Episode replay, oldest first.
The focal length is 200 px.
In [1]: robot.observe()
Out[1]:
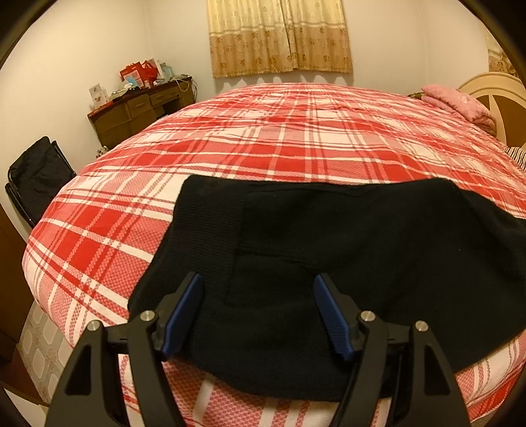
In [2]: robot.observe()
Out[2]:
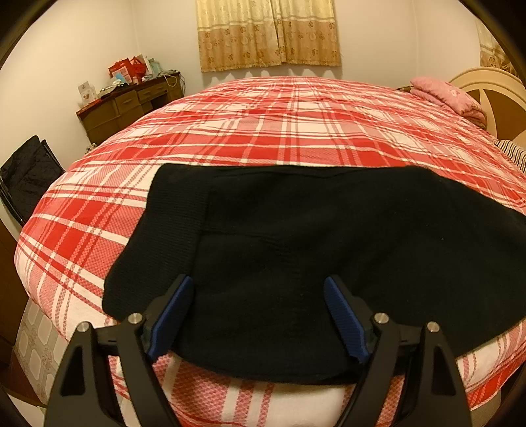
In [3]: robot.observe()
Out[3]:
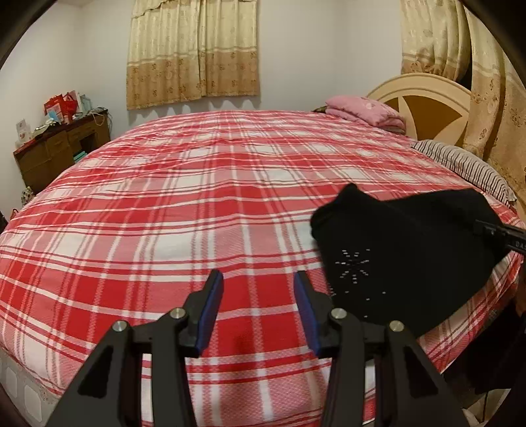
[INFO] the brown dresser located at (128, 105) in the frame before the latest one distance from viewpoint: 1207 mm
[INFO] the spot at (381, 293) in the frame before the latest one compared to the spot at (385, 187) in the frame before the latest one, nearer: the spot at (381, 293) in the frame before the latest one
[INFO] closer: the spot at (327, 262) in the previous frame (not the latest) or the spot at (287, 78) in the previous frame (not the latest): the spot at (327, 262) in the previous frame (not the latest)
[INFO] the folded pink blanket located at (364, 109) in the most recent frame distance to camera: 1023 mm
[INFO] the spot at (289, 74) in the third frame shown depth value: 1771 mm
